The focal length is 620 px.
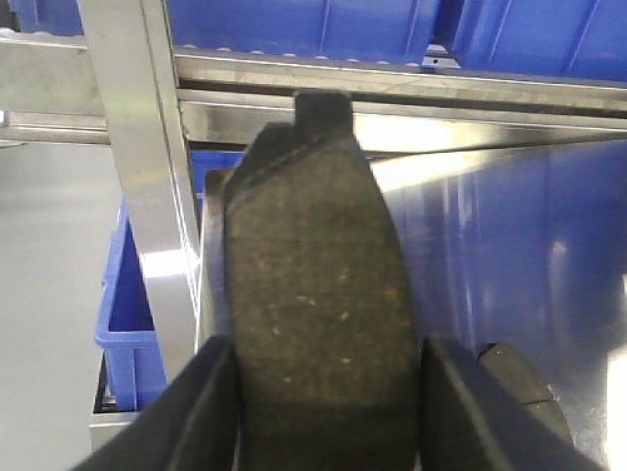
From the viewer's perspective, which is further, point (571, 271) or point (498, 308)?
point (571, 271)

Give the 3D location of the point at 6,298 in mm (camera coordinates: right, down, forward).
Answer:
(-772, 159, 1599)

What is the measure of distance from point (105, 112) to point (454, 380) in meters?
0.51

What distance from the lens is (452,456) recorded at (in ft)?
0.31

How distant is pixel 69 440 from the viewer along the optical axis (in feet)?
4.17

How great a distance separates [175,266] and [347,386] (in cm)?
56.6

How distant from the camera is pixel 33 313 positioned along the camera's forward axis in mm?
1553

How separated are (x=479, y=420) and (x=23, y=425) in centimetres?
141.2

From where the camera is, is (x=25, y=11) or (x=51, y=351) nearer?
(x=25, y=11)

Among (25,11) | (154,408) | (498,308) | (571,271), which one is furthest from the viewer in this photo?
(25,11)

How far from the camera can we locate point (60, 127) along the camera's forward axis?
615 mm

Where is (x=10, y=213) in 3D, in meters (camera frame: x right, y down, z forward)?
(-0.906, -0.066, 1.892)

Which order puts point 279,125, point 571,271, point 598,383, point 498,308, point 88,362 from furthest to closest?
point 88,362 > point 571,271 > point 498,308 > point 598,383 > point 279,125

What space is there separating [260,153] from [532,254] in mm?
417

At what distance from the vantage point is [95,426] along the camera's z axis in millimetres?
952

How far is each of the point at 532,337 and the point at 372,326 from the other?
1.115 ft

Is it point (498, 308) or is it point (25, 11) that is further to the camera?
point (25, 11)

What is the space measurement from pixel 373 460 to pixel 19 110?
1.873 feet

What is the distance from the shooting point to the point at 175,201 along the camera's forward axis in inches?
23.79

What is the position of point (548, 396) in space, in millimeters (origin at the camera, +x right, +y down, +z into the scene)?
(139, 95, 366)

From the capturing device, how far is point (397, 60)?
2.326 feet

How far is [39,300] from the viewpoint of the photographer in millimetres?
1589

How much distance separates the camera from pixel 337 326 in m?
0.11
